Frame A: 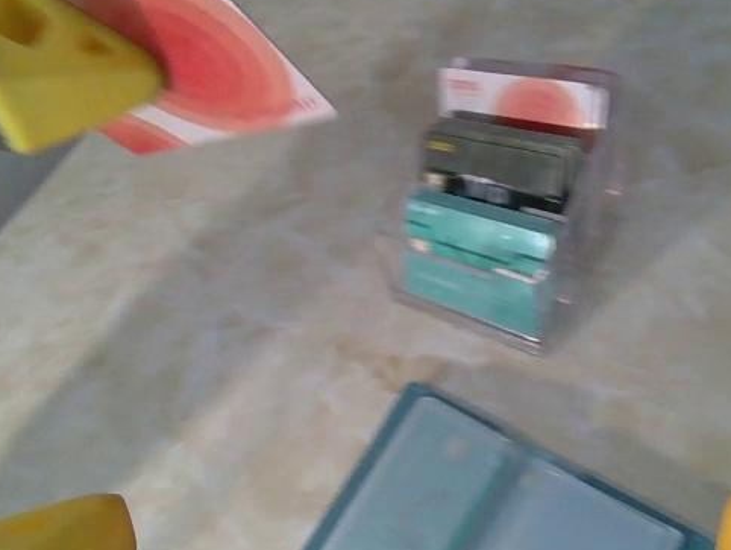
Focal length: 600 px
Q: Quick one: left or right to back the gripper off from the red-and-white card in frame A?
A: right
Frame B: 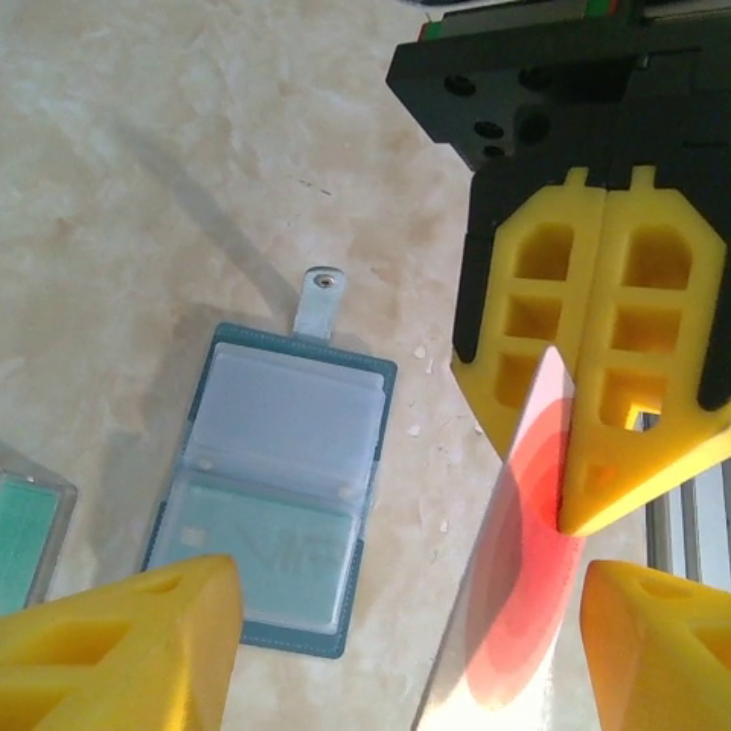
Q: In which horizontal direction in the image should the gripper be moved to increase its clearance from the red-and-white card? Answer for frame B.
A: left
